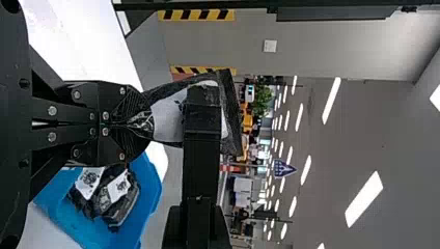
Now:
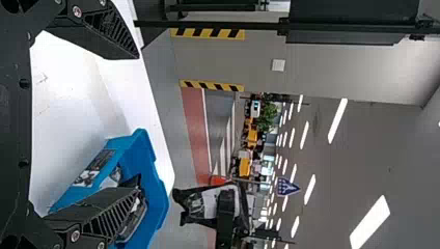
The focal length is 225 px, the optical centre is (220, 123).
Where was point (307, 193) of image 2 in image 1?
[304, 173]
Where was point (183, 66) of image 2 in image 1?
[173, 52]
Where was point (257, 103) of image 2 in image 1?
[251, 87]
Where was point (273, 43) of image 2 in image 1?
[264, 22]
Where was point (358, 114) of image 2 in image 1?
[352, 93]
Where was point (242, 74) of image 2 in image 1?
[233, 57]
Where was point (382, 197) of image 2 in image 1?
[375, 173]
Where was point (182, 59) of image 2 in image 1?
[171, 44]
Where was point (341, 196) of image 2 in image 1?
[337, 175]
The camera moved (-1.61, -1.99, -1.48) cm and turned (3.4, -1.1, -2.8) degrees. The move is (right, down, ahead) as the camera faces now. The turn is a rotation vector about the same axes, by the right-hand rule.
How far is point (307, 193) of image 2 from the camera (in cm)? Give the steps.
Same point in image 1: (304, 173)
Lens distortion: small
With the camera's turn undone = (304, 173) rotated by (-3.4, 1.1, 2.8) degrees = (307, 192)
Shift in y = 192 - 193 = -1 px, too small to triangulate
Depth ≈ 568.3 cm
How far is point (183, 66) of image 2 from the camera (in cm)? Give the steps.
Same point in image 1: (173, 52)
Lens distortion: small
With the camera's turn undone = (173, 52) rotated by (-3.4, 1.1, 2.8) degrees = (181, 65)
Shift in x = 181 - 183 = -2 px, too small to triangulate
Depth ≈ 263.0 cm
